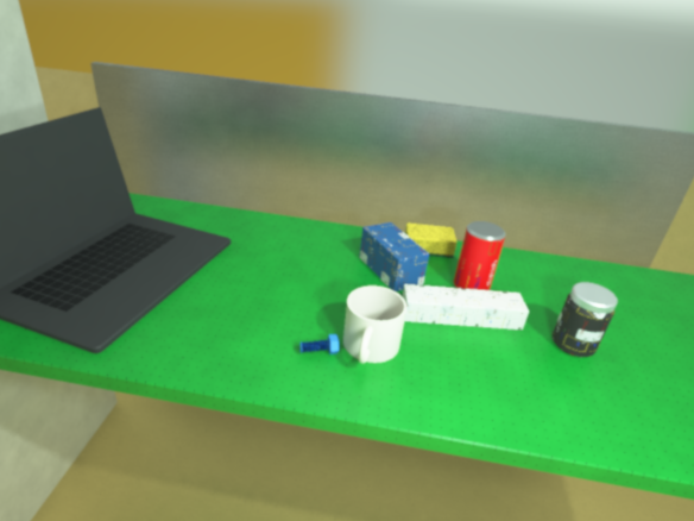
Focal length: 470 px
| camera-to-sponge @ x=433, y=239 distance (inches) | 37.3 |
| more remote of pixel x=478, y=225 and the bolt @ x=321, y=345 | pixel x=478, y=225 |
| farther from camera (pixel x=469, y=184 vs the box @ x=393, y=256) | pixel x=469, y=184 |
